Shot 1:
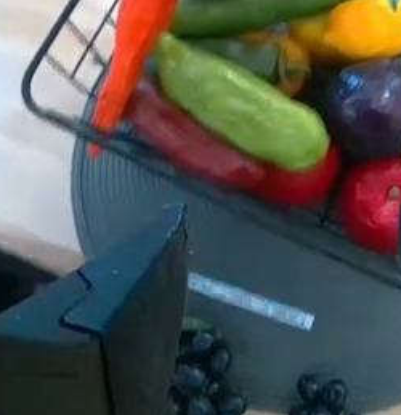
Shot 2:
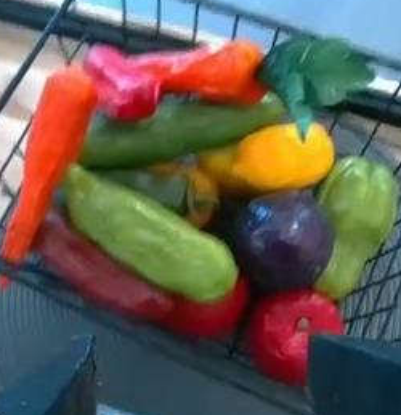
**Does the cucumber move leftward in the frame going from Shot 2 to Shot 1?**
no

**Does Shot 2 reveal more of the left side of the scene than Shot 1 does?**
no

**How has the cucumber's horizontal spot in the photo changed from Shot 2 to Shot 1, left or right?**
right

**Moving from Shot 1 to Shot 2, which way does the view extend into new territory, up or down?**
up

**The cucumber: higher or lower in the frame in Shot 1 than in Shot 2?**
higher

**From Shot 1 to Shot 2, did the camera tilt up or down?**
up

